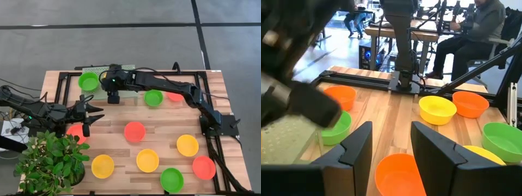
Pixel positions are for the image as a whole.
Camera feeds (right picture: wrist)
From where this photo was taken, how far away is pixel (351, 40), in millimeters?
4384 millimeters.
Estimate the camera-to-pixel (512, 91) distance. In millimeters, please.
658 millimeters from the camera.
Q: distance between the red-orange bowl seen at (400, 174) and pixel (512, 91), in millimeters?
That's roughly 517 millimeters.
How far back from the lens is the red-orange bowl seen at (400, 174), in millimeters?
Approximately 409 millimeters.
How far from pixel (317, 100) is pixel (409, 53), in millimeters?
506 millimeters
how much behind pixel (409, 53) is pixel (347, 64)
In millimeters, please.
About 2828 millimeters further away.
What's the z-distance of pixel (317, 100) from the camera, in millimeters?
It's about 153 millimeters away.
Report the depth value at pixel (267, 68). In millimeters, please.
Around 141 millimeters.
